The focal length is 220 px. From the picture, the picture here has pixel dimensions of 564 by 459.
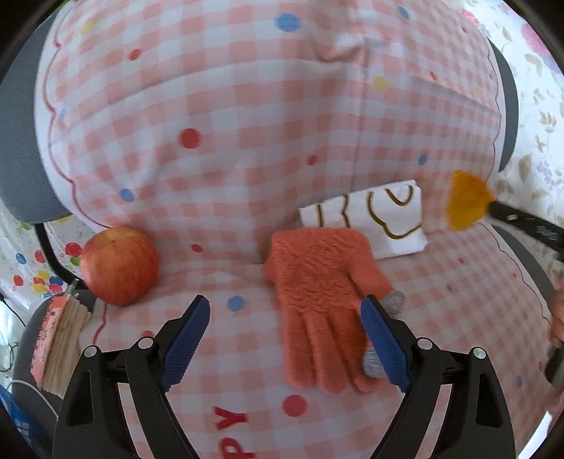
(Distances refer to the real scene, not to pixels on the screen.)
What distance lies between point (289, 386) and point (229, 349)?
0.05 metres

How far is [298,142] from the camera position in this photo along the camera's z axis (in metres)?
0.15

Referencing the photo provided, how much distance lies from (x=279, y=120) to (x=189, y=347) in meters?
0.14

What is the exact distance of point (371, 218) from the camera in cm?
19.1

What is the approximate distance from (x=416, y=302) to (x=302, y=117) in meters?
0.18

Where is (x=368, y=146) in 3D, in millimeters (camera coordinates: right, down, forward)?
(74, -82, 166)

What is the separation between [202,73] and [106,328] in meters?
0.22

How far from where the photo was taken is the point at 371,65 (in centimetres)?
11.5

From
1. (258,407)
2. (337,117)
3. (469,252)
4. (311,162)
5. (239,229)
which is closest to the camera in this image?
(258,407)

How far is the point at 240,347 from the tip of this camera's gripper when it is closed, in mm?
52

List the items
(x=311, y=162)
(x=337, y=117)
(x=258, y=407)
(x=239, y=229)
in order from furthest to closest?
(x=239, y=229) → (x=311, y=162) → (x=337, y=117) → (x=258, y=407)

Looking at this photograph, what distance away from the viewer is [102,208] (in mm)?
146

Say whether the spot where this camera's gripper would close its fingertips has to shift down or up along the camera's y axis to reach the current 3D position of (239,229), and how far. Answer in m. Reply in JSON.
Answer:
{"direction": "up", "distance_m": 0.045}

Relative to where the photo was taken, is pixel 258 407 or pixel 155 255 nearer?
pixel 258 407

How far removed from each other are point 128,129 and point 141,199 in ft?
0.20

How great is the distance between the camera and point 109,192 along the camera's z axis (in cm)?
13.7

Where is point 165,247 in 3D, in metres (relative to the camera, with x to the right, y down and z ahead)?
(-0.119, 0.007, 0.196)

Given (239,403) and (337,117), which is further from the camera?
(337,117)

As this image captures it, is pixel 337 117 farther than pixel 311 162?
No

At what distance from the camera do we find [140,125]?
10.9cm

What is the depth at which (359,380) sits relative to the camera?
11.5 centimetres

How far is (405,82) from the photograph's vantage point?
0.414 feet

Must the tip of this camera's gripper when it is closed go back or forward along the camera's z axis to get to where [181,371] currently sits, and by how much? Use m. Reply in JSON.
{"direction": "back", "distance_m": 0.061}

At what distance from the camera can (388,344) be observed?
76 millimetres

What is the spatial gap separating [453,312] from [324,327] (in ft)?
0.45

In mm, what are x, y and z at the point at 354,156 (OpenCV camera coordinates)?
(62, -73, 172)

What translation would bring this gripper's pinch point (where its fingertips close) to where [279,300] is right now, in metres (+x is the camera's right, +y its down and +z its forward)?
(-0.003, 0.012, 0.033)
